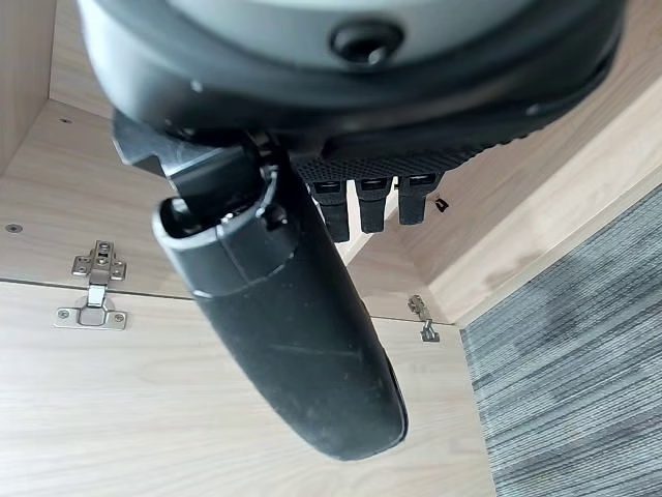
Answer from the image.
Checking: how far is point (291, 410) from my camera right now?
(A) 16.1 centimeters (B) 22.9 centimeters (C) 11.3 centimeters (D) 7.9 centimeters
D
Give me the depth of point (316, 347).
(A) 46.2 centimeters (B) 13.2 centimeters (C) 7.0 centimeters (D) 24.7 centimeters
C
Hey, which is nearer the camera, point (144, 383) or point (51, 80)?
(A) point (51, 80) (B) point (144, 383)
B
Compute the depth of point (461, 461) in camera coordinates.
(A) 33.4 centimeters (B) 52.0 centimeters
B
